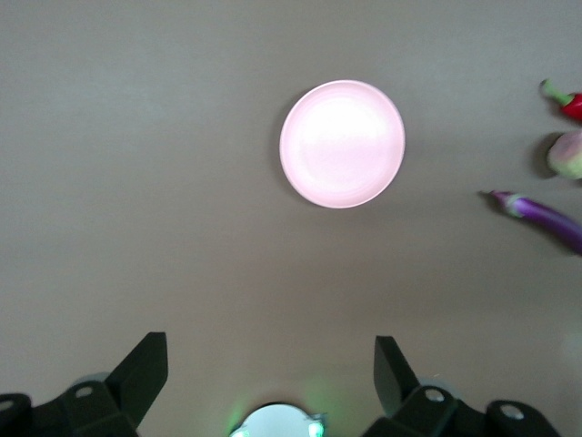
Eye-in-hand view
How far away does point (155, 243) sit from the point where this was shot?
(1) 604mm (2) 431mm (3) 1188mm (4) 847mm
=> 1
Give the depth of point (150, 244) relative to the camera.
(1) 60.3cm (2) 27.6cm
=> 1
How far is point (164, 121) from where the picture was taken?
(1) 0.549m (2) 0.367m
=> 1
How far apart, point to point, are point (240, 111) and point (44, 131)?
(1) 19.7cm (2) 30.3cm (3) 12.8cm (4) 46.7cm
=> 2
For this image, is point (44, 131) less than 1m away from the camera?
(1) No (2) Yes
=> 2
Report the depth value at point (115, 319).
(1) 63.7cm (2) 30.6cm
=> 1
